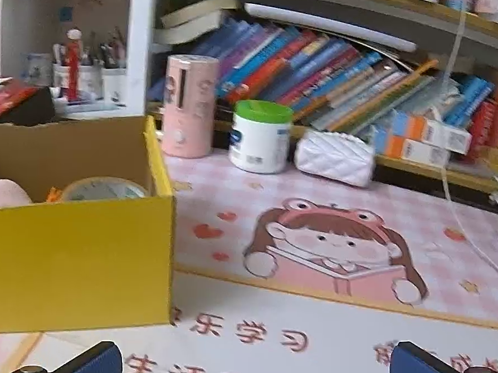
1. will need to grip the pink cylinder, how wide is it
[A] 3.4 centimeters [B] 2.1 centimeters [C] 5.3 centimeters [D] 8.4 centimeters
[D]
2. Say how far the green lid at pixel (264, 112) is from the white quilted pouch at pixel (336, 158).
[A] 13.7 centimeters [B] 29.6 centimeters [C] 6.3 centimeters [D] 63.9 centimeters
[A]
